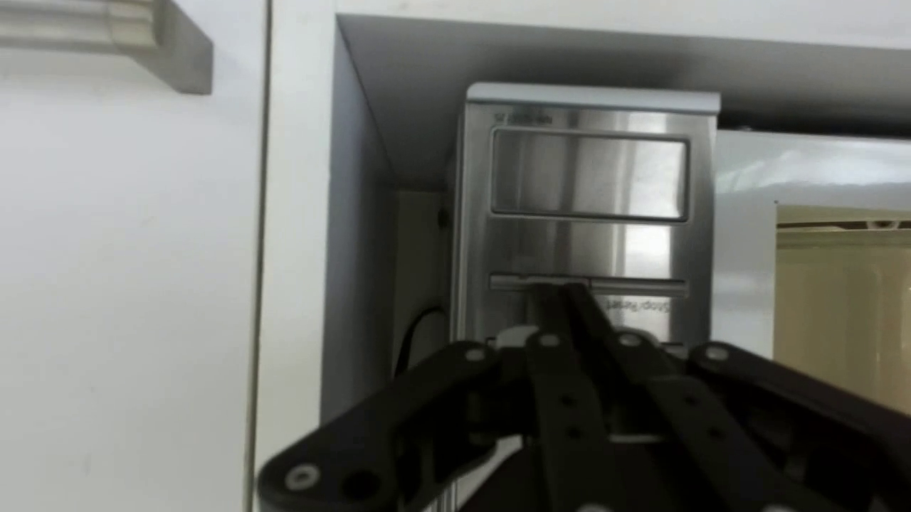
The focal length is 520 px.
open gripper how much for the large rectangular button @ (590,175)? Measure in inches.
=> It measures about 1.1 in.
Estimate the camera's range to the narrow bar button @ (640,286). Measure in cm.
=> Maybe 17.6 cm.
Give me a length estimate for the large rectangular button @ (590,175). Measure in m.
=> Somewhere around 0.067 m.
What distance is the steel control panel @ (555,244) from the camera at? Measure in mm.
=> The camera is 175 mm from the steel control panel @ (555,244).
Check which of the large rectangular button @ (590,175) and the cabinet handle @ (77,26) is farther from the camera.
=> My answer is the large rectangular button.
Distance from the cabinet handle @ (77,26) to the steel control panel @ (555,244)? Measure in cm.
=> Approximately 14.2 cm.
